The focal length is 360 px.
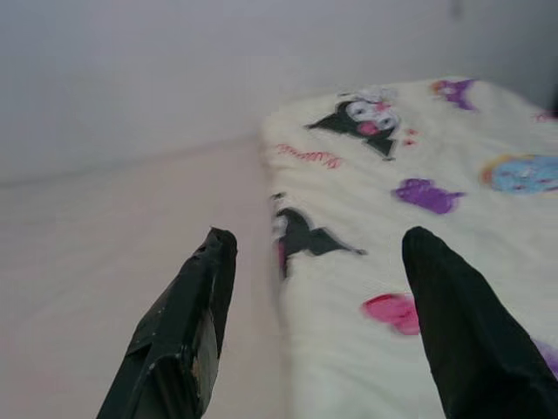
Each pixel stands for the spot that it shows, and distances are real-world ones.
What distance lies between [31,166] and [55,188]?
96 millimetres

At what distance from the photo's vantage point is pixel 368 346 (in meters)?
0.399

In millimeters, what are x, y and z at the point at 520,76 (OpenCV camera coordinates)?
(702, -389, 1037)

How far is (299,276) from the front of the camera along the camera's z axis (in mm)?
505

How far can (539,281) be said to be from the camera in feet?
1.505

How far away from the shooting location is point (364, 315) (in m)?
0.432

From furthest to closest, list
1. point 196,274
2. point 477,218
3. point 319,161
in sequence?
point 319,161, point 477,218, point 196,274

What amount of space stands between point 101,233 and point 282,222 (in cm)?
44.8

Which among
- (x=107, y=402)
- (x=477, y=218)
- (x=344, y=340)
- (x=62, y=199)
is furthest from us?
(x=62, y=199)

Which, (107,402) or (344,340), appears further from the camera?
(344,340)

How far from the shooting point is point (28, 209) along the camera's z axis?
886 millimetres

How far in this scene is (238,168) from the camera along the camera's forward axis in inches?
35.04

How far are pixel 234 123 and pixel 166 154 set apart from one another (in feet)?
0.686

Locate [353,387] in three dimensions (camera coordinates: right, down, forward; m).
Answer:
(0.074, 0.185, 0.366)

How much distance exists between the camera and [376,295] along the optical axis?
1.507ft

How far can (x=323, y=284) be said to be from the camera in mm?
485

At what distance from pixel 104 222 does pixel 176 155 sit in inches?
10.60

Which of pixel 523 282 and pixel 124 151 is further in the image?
pixel 124 151

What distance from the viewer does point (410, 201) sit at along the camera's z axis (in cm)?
62.0

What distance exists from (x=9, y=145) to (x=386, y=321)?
101.1cm

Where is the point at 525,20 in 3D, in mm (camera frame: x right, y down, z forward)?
(649, -502, 943)

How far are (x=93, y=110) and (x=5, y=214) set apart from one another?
0.341 meters
